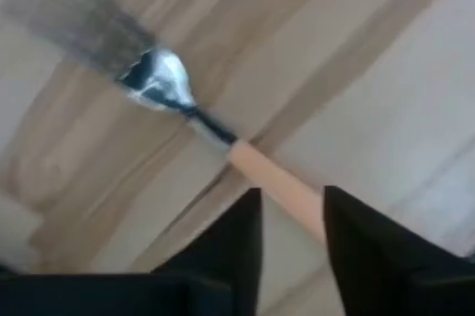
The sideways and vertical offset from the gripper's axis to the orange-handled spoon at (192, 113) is 4 cm left and 1 cm up.
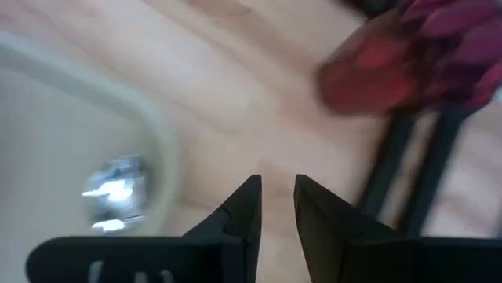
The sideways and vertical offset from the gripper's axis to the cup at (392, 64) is 8 cm right and 5 cm up.
